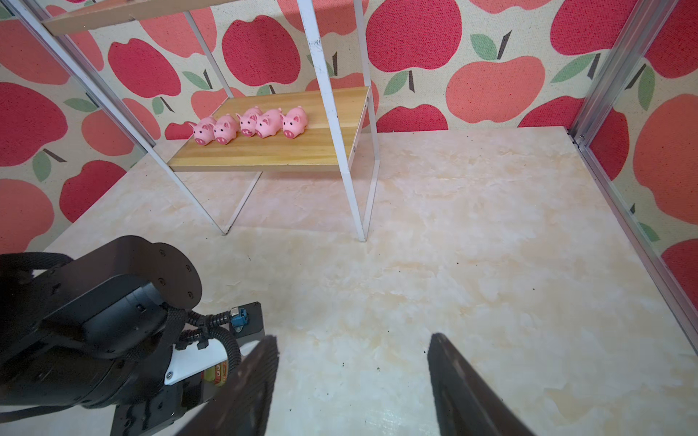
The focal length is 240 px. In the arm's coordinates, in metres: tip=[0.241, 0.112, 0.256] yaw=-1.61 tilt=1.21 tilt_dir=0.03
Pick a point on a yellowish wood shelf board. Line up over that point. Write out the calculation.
Yellowish wood shelf board: pixel (275, 153)
Spot straight below the gripper: (389, 409)
Offset right in the image ≈ -0.120 m
Offset up in the image ≈ 0.256 m
Image right, in the arm's axes = (cos(yaw), sin(yaw)) = (cos(-1.61), sin(-1.61)) = (-0.039, -0.999)
Image up, in the arm's axes = (-sin(yaw), cos(yaw)) = (0.999, -0.039)
Move = offset right * image right + offset up * image up = -0.120 * (-0.039, -0.999) + 0.256 * (0.999, -0.039) = (0.260, 0.110) m
Goal = tip + move = (0.241, 0.112) + (0.260, 0.110) = (0.501, 0.222) m
Length of the move = sqrt(0.260^2 + 0.110^2) = 0.282 m
Lined up before the move (within 0.02 m)? 0.282 >= 0.02, so no
